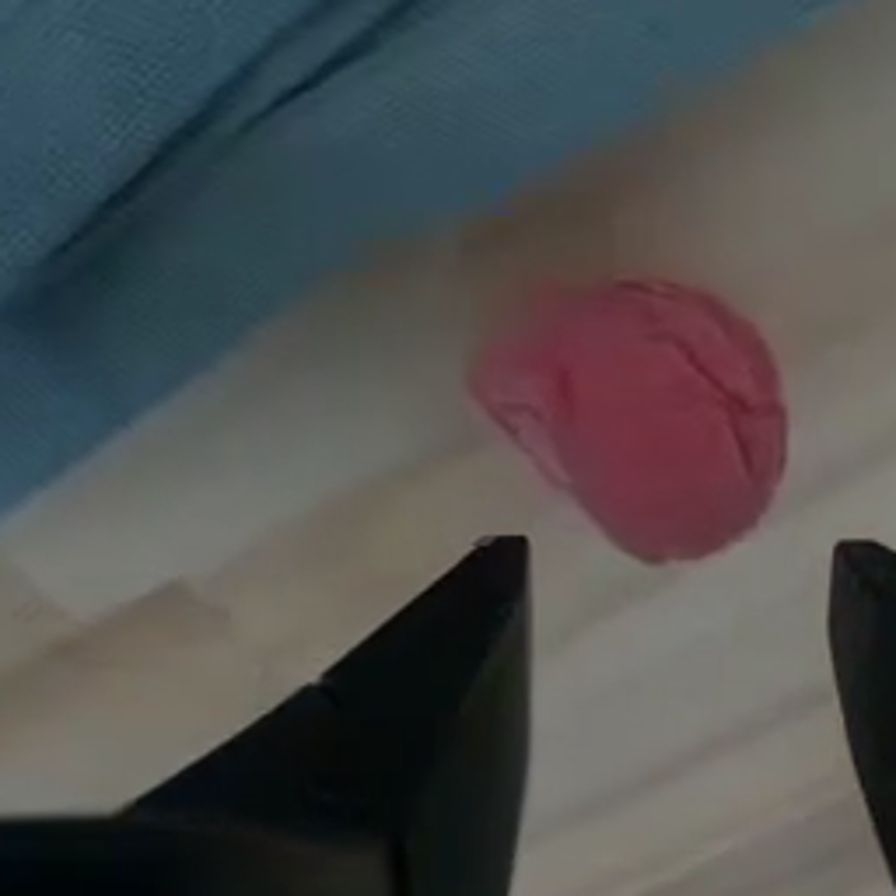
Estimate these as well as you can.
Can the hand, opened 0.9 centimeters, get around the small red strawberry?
no
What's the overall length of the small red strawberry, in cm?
roughly 3.1 centimeters
